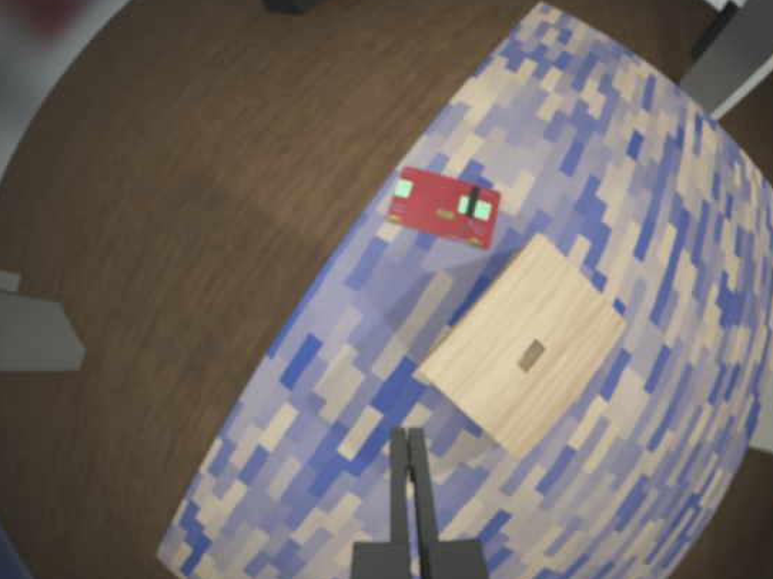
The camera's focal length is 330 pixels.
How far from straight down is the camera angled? Roughly 11°.
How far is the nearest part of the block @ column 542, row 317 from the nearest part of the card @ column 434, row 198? Roughly 1.9 cm.
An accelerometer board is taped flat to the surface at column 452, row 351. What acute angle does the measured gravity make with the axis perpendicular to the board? Roughly 0°.
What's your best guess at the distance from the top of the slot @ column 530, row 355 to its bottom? Roughly 0.6 cm.
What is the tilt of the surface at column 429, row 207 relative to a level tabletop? Roughly 0°.
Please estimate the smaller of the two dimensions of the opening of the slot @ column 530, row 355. Roughly 1.1 cm.
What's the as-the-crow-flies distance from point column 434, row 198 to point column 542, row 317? Roughly 12.7 cm.
